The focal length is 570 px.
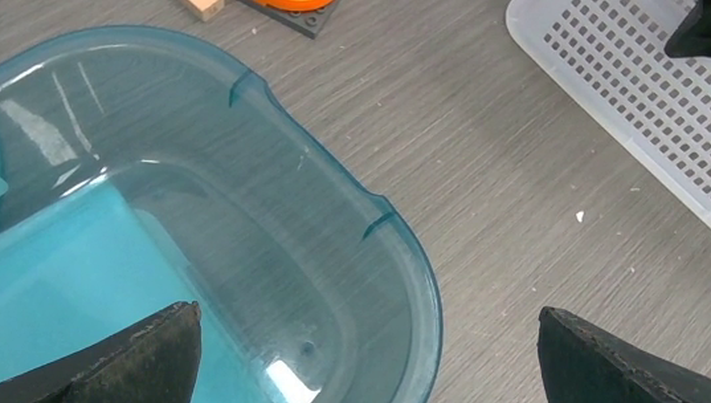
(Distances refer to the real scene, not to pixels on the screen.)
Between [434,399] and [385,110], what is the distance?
24.1cm

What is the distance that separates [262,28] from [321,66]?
0.060 meters

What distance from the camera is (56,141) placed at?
31.0 centimetres

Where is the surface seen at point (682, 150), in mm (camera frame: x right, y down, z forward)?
(287, -45, 494)

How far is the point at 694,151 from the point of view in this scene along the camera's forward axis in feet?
1.596

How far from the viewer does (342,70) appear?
0.504 m

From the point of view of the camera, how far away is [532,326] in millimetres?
440

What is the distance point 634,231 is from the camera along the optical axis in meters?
0.489

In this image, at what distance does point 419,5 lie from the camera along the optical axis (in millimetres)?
545

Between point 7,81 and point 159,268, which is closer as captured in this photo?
point 7,81

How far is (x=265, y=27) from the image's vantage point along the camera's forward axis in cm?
50.8

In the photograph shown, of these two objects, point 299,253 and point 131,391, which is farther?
point 299,253

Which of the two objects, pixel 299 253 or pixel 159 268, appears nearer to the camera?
pixel 159 268

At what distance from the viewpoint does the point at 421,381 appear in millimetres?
250

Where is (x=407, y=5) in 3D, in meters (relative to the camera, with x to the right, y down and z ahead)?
(0.049, -0.179, 0.542)

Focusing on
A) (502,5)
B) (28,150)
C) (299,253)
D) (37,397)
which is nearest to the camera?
(37,397)

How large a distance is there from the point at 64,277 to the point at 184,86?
0.126 meters

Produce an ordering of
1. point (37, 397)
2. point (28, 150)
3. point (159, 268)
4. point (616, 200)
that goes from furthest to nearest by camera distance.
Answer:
point (616, 200) > point (159, 268) > point (28, 150) > point (37, 397)

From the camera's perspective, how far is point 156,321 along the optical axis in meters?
0.127

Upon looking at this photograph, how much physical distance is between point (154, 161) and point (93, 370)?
277 millimetres

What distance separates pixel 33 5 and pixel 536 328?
47.8 cm

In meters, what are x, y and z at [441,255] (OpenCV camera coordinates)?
(0.069, 0.043, 0.452)

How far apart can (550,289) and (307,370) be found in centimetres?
20.6
